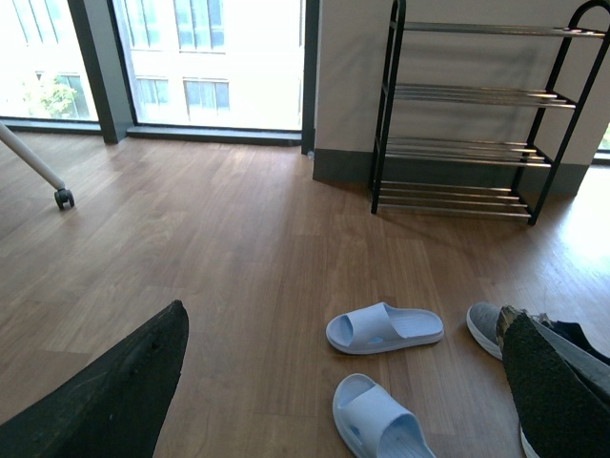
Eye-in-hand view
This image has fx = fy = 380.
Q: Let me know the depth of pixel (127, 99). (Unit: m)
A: Pixel (127, 99) sits about 1.734 m away.
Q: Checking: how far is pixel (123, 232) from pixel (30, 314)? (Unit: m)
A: Just about 0.339 m.
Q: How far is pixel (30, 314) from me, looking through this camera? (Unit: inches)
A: Looks like 31.1 in.
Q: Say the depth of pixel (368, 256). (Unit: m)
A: 0.964 m or so.
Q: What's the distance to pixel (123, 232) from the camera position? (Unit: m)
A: That's 1.075 m.
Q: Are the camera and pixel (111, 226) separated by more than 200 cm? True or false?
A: false
